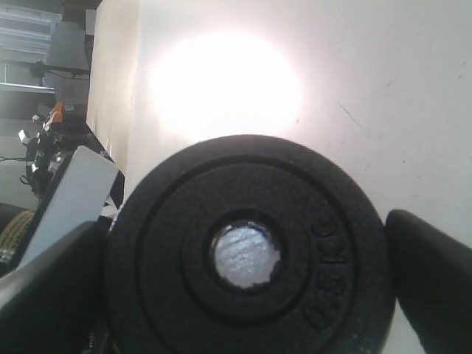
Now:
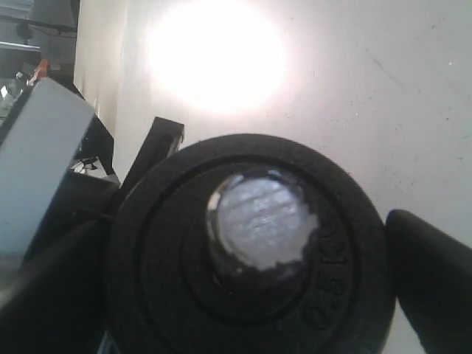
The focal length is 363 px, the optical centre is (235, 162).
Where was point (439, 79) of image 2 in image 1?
[396, 128]
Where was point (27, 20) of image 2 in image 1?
[45, 64]
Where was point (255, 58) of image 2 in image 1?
[249, 105]
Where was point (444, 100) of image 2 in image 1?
[400, 145]
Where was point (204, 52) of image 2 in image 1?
[206, 99]
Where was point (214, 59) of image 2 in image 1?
[215, 105]
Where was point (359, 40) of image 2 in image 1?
[333, 93]
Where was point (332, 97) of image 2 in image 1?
[314, 141]
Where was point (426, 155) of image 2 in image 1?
[390, 192]
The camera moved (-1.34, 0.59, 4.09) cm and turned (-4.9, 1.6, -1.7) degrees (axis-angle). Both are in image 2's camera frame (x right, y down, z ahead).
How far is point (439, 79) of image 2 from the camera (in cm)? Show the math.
In image 1: (396, 128)
Lens distortion: small
Without the rotation = (396, 128) rotated by (4.9, -1.6, 1.7) degrees = (387, 102)
Disparity in x = 387 - 439 = -52 px
Pixels from centre = 387 - 235 = 152 px
Depth = (focal length · move right - pixels from centre · move ahead) / disparity = (363 · (-1.34) - 152 · 4.09) / (-52) = (-486.42 - 621.68) / (-52) = -1108.1 / (-52) = 21.3 cm
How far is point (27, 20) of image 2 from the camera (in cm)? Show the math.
In image 1: (45, 64)
Lens distortion: small
Without the rotation = (45, 64) rotated by (4.9, -1.6, 1.7) degrees = (30, 22)
Disparity in x = 30 - 27 = 3 px, too small to triangulate
Estimated depth ≈ 416.7 cm
